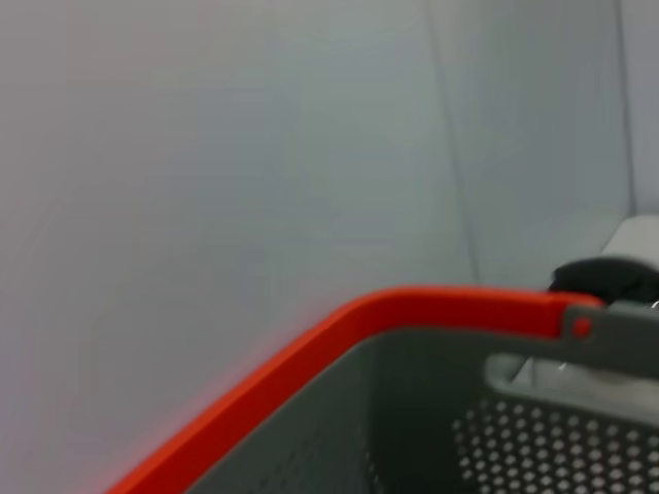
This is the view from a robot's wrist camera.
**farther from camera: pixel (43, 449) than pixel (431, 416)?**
no

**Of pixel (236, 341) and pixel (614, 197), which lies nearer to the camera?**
pixel (236, 341)

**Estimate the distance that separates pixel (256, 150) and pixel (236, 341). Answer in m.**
roughly 0.099 m

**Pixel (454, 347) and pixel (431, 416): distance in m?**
roughly 0.054 m

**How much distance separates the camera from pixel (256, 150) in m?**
roughly 0.325 m

